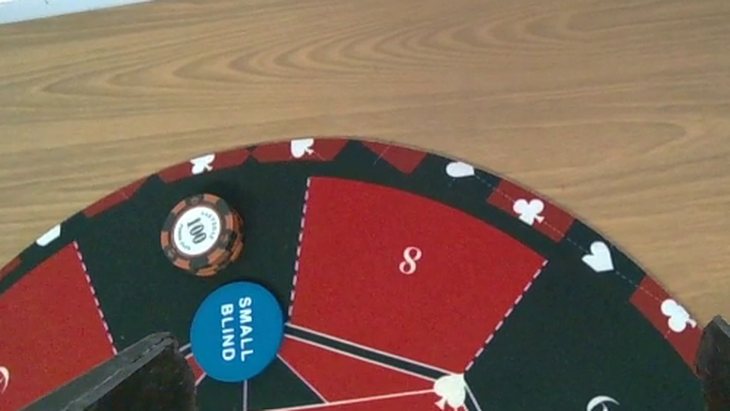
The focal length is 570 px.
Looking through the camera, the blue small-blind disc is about 28.4 centimeters away.
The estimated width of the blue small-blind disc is 4.9 centimeters.
